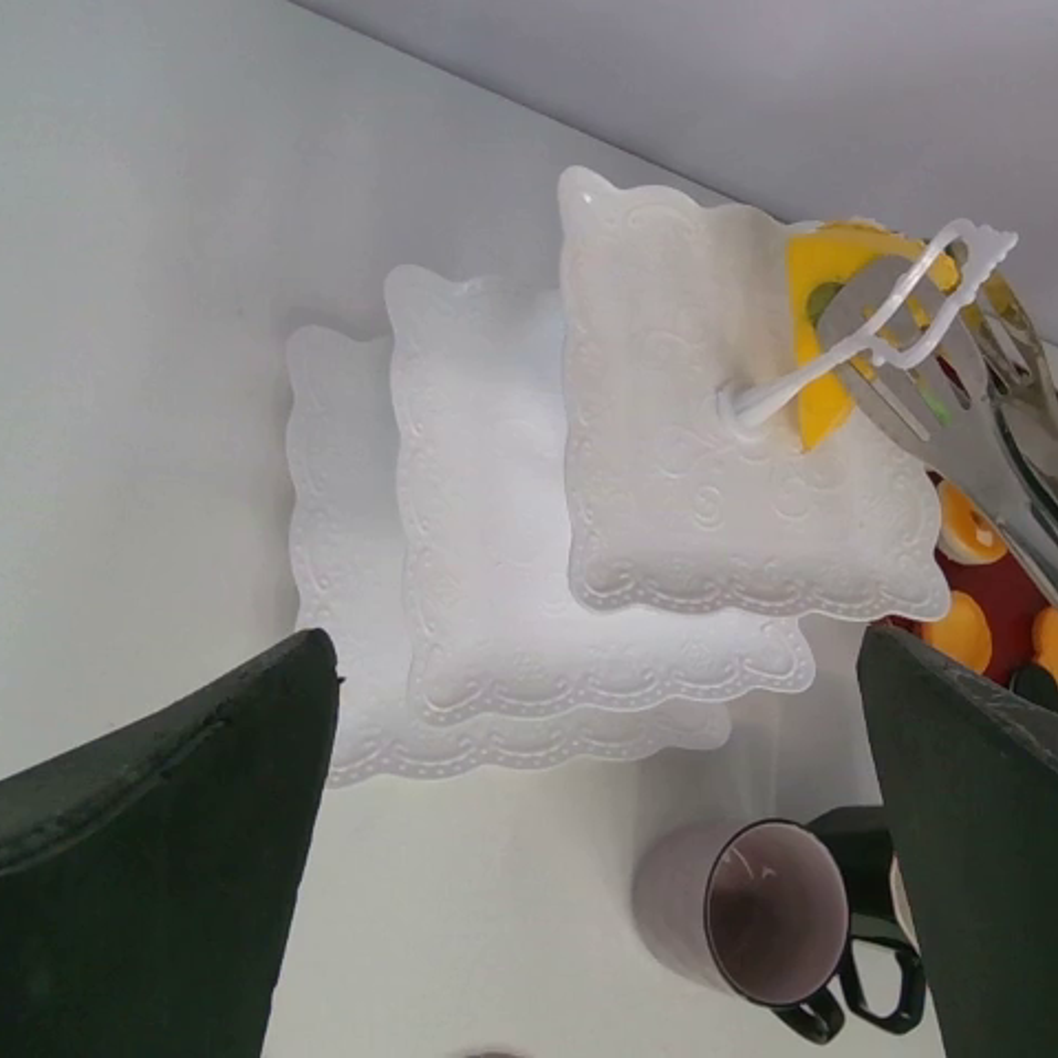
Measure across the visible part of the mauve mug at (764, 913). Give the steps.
True size ≈ 11.4 cm
Opposite edges: (647, 853), (843, 953)
Size in pixels = sqrt((843 - 647)^2 + (953 - 853)^2) = 220 px
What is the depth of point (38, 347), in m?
0.472
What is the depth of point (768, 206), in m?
0.711
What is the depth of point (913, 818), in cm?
12.3
